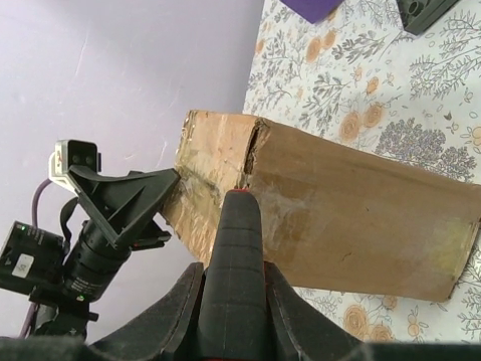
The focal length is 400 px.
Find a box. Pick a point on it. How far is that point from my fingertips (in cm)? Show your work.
Where the fingertips would meet: pixel (234, 271), depth ≈ 14.9 cm
Box: pixel (356, 221), depth ≈ 26.3 cm
Forward = object depth - fingertip depth = 26.3 - 14.9 = 11.4 cm
Right of the fingertips ≈ 8.0 cm
Down from the fingertips ≈ -1.8 cm
Straight-line distance = √(forward² + right² + down²) = √(11.4² + 8.0² + (-1.8)²) = 14.0 cm
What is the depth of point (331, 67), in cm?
55.2
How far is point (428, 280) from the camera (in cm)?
31.9
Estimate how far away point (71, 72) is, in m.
0.736
